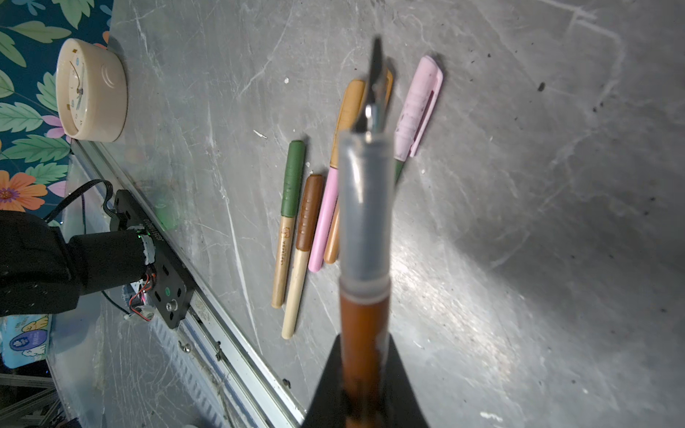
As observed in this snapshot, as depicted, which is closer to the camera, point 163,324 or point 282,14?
point 282,14

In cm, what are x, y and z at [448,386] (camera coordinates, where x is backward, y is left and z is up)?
(-15.8, -6.9, -10.4)

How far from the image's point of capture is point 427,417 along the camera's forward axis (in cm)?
16.7

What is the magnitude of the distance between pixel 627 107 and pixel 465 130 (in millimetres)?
70

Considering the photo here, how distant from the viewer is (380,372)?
0.237 feet

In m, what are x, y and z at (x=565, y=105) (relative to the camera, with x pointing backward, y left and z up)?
(-0.114, -0.113, 0.051)

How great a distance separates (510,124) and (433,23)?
7.5cm

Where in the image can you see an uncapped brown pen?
(364, 205)

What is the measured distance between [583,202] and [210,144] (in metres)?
0.311

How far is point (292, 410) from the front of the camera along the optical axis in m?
0.235

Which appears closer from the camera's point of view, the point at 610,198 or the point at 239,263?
the point at 610,198

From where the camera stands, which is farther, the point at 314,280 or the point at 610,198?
the point at 314,280

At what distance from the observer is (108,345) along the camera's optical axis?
438 millimetres

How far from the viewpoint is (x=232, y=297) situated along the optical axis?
0.272 meters

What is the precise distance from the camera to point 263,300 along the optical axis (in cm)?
24.7

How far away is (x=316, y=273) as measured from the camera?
0.684 ft

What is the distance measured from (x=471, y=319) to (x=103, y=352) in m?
0.582

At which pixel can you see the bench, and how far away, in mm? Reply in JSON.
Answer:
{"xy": [527, 220], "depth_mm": 127}

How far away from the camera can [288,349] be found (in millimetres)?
233
